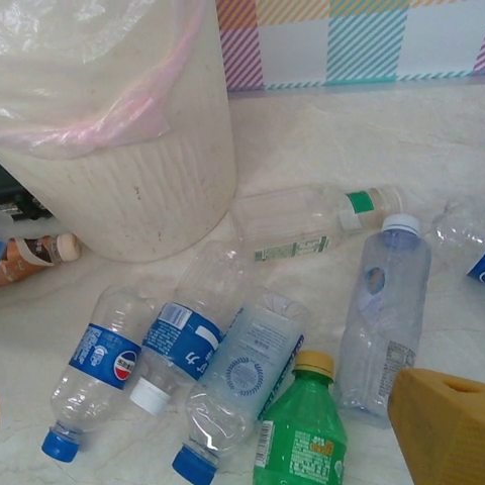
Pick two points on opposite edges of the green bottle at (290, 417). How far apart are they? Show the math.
Actual size ≈ 5.3 cm
Edges: (264, 417), (338, 417)
Size in pixels = 338 - 264 = 74 px
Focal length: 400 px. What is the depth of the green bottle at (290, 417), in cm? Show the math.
Distance from the camera = focal length × actual size / size in pixels = 400 × 5.3 / 74 = 28.6 cm
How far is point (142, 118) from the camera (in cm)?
27.4
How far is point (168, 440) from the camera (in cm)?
34.8
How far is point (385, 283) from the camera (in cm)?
32.9
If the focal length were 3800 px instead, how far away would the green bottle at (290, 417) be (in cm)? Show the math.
Distance from the camera = focal length × actual size / size in pixels = 3800 × 5.3 / 74 = 272.2 cm
